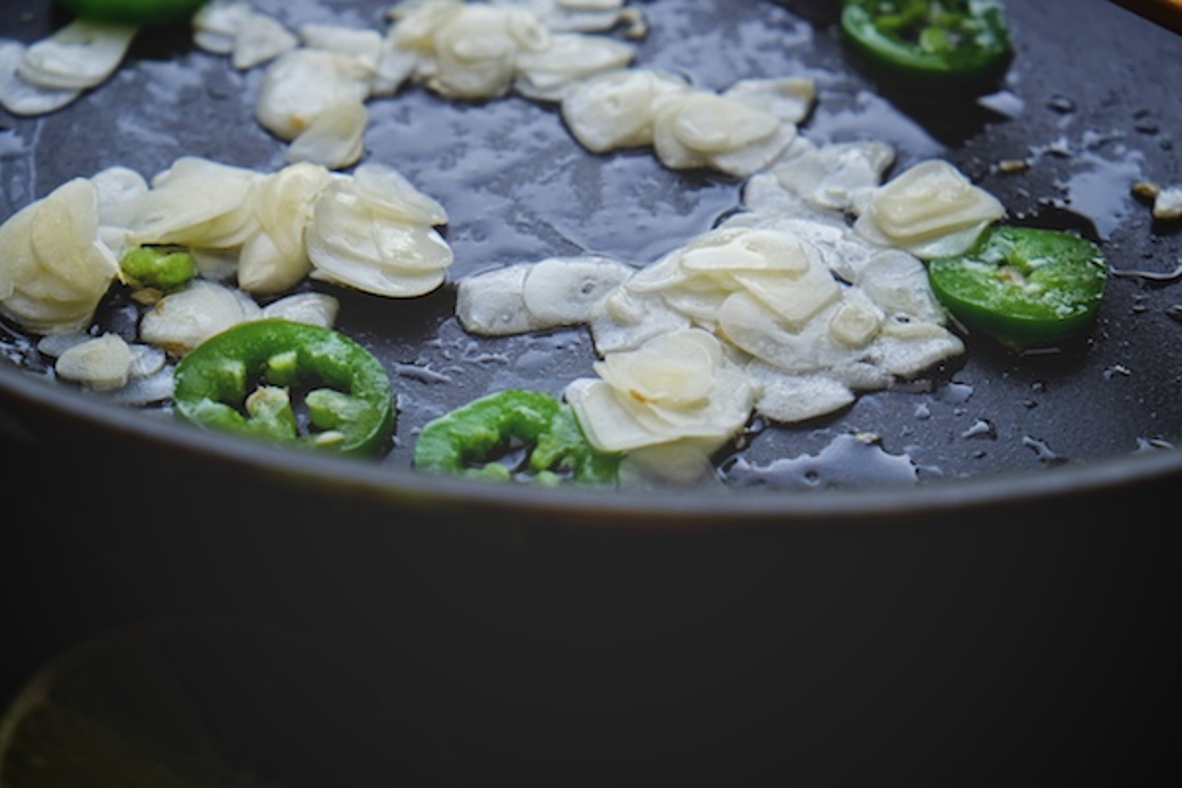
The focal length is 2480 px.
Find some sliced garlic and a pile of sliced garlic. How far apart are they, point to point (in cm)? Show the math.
Sliced garlic: pixel (664, 396), depth ~ 29.2 cm
Pile of sliced garlic: pixel (753, 304), depth ~ 30.8 cm
Gap in the image plane ~ 1.6 cm
Depth gap = 30.8 - 29.2 = 1.6 cm
Straight-line distance = sqrt(gap in the image plane**2 + depth gap**2) = sqrt(1.6**2 + 1.6**2) = 2.3 cm
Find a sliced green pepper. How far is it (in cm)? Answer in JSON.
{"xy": [276, 383], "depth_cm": 30.0}
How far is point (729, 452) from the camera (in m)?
0.295
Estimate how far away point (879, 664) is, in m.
0.253
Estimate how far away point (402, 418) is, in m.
0.299
